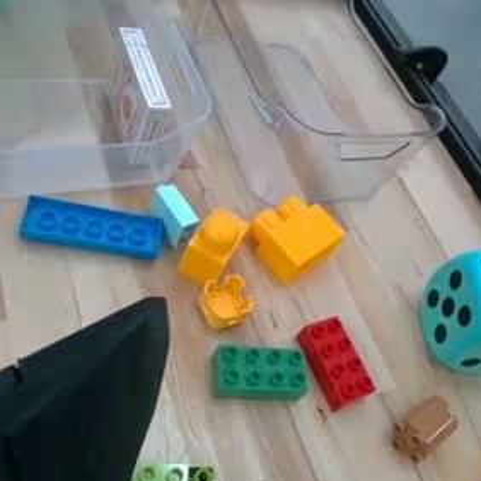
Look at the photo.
**Suppose the long blue brick at pixel (92, 227) was accidentally set down in the orange brick at pixel (297, 236)'s spot. To return it, should it go right or left in this view?**
Left.

**With only leftward moves allowed in the camera's view, which of the long blue brick at pixel (92, 227) or the orange brick at pixel (297, 236) should be moved to close the gap between them?**
The orange brick.

**Suppose I mirror this picture across its horizontal axis. Would the red brick at pixel (338, 360) then appear on the right or left?**
Right.

**Which side of the frame should the arm head for if it wants to touch the red brick at pixel (338, 360): right or left?**
Right.

